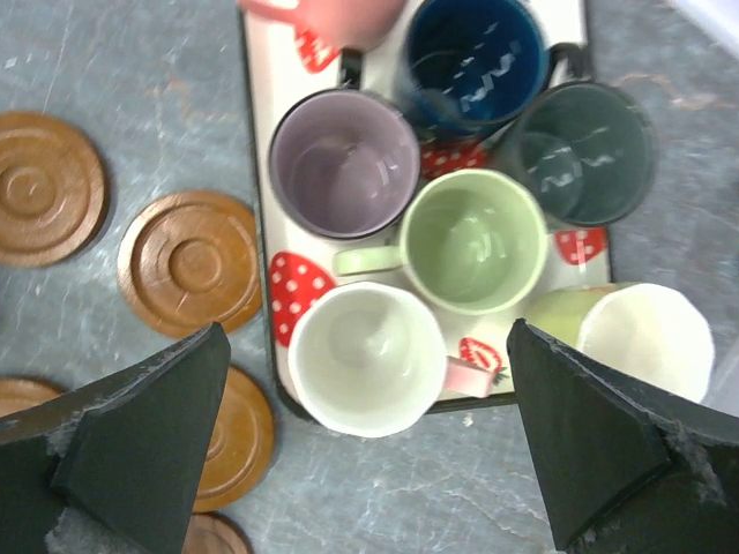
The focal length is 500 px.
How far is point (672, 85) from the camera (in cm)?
40.7
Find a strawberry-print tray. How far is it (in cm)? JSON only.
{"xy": [291, 64], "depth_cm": 37.3}
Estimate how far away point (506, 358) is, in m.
0.387
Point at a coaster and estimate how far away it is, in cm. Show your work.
Location: (23, 187)
Edges: (22, 112), (22, 266)
Span in the image = 266 - 112 = 154 px
True span ≈ 10.8 cm
Distance = focal length × true span / span in the image = 500 × 10.8 / 154 = 35.1 cm
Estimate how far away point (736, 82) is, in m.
0.413
